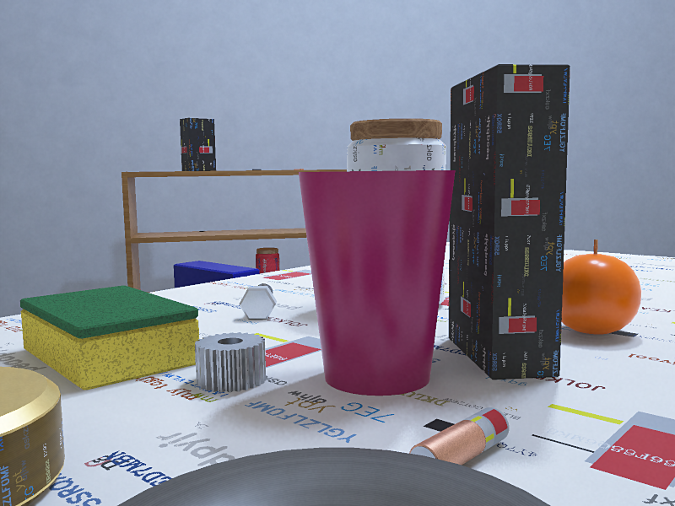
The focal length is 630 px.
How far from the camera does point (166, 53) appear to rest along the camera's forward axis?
2741 millimetres

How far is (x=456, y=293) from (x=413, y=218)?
11.9 cm

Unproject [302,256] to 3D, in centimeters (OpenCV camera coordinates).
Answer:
(-16.5, 1.8, 296.4)

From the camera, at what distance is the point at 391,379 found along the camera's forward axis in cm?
31.9

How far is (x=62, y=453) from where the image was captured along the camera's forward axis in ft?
0.774

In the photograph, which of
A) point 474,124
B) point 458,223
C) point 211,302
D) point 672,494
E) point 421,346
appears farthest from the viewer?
point 211,302

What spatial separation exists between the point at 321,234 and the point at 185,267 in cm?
152.3

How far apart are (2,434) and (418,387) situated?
195 millimetres

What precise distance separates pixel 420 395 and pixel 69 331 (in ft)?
0.619

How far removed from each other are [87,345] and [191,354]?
0.205 feet

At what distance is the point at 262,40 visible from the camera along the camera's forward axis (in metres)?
2.810

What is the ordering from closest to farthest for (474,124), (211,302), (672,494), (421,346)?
(672,494), (421,346), (474,124), (211,302)

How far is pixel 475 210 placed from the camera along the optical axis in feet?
1.186

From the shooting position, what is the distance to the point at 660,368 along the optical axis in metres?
0.357

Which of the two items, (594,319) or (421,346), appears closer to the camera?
(421,346)

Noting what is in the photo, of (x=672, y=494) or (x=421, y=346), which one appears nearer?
(x=672, y=494)

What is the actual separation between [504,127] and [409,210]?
0.237 feet

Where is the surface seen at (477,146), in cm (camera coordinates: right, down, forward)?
(7.9, -6.0, 35.4)

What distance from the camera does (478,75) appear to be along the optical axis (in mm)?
350

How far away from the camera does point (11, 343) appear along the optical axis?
429 millimetres

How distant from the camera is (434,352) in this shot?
395 mm

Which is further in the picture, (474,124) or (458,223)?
(458,223)

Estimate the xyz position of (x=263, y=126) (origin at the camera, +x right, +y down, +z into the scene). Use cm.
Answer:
(-33.5, -57.7, 285.6)
